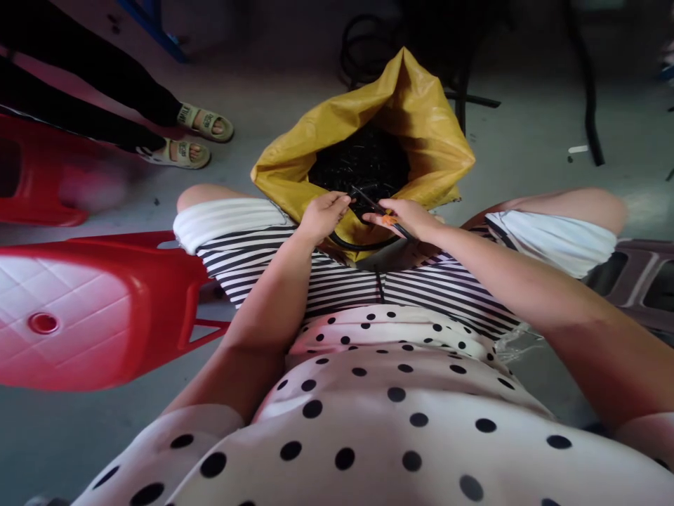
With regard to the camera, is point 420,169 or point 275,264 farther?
point 420,169

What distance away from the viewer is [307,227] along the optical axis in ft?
1.151

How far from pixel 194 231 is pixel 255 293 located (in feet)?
0.565

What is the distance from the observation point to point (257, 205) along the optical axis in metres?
0.386

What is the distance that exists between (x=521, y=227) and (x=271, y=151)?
464mm

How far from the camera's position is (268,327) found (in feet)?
0.994

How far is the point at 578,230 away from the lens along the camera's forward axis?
257 mm

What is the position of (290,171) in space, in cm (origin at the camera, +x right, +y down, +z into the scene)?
(-10.3, -24.2, 51.2)

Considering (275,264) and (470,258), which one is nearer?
(470,258)

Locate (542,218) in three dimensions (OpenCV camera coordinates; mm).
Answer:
(281, -62, 273)

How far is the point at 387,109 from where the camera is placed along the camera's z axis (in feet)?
1.840

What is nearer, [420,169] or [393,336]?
[393,336]

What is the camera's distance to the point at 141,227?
0.890m

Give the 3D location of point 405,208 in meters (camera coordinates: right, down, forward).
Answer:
(0.109, -0.093, 0.336)

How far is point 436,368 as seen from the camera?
0.623ft

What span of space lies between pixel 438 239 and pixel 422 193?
17.9 centimetres

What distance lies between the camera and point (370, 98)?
45.6 cm

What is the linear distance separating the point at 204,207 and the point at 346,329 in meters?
0.321

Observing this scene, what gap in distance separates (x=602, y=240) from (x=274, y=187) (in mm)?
535

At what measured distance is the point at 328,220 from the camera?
35.3cm

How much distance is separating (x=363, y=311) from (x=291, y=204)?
0.316 meters
